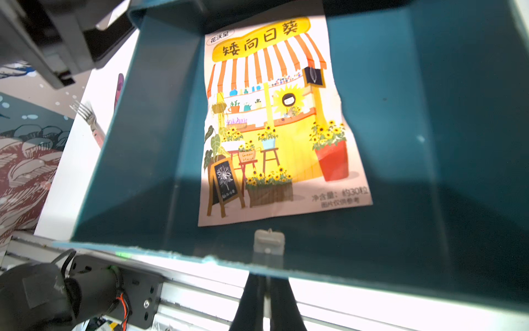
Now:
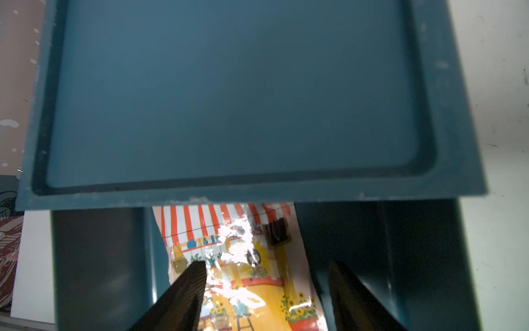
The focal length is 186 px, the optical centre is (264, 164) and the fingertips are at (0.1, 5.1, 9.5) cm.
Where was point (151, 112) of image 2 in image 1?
out of view
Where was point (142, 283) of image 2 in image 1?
[178, 135]
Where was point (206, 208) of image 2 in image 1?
[252, 63]
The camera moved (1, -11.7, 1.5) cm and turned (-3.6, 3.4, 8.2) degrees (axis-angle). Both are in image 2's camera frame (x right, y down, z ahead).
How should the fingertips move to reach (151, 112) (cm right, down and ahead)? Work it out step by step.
In image 1: out of view, so can't triangulate
Estimated depth ≈ 8.0 cm
Right of the camera = (x - centre x) * depth / focal length = (151 - 264) * 8.0 / 186 = -4.9 cm
Down from the camera = (y - centre y) * depth / focal length = (112 - 164) * 8.0 / 186 = -2.2 cm
Offset = (right, down, depth) - fingertips = (-4.9, -2.2, 8.0) - (0.1, 5.1, 9.5) = (-5.0, -7.3, -1.5) cm
If I closed now, would that point be between the fingertips? no
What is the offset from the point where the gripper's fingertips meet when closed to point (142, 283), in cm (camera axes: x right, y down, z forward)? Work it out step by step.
In image 1: (178, 135)
Lens distortion: small
With the camera's turn undone = (178, 135) rotated by (3.6, -3.4, -8.2) degrees = (159, 136)
Parallax in y = 136 - 283 = -147 px
Pixels from centre = 136 - 164 = -28 px
Depth = (focal length * move down - pixels from centre * move ahead) / parallax = (186 * (-11.7) - (-28) * 1.5) / (-147) = (-2176.2 - (-42)) / (-147) = -2134.2 / (-147) = 14.5 cm
Right of the camera ≈ -9.6 cm
Down from the camera ≈ 8.6 cm
Offset = (right, down, depth) - fingertips = (-9.6, 8.6, 14.5) - (0.1, 5.1, 9.5) = (-9.7, 3.5, 5.0) cm
If I closed now, would that point be between the fingertips? no
